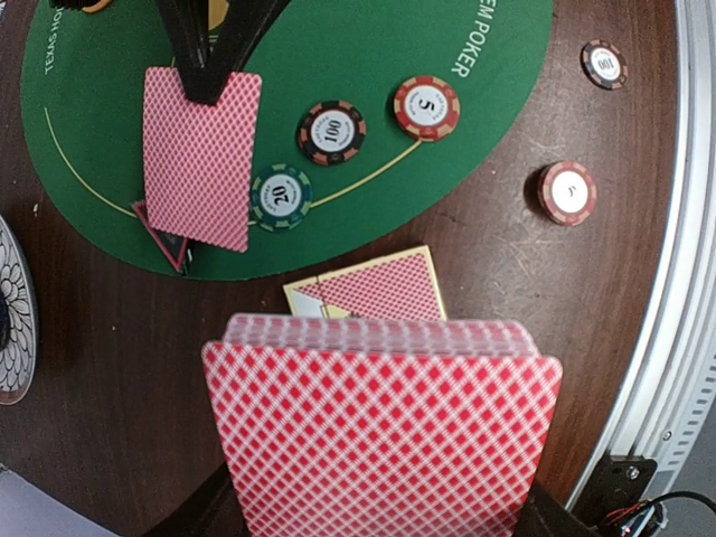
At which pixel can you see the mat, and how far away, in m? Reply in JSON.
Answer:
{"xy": [358, 45], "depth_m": 0.216}

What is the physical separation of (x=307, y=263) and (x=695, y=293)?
1.016 feet

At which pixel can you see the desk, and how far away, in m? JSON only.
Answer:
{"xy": [112, 369], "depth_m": 0.265}

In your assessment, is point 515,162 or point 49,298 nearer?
point 515,162

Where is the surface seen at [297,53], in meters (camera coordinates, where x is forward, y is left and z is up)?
(0.218, 0.047, 0.152)

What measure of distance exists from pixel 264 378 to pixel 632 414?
12.57 inches

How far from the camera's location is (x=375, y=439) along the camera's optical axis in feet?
0.204

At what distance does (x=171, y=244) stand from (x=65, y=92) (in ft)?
0.628

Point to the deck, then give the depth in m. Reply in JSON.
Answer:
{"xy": [386, 436], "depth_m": 0.062}

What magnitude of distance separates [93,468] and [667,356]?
553 mm

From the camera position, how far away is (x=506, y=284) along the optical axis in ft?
0.784

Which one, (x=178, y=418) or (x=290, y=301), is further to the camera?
(x=178, y=418)

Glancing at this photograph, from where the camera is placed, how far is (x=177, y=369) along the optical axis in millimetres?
261

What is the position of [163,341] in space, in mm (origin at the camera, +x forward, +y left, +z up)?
(258, 156, -47)

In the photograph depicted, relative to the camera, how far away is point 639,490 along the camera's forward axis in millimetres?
251

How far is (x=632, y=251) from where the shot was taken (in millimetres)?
230

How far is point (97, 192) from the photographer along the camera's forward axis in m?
0.240

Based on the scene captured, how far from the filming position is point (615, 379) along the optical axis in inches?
9.68

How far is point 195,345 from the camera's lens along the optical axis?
0.257 meters
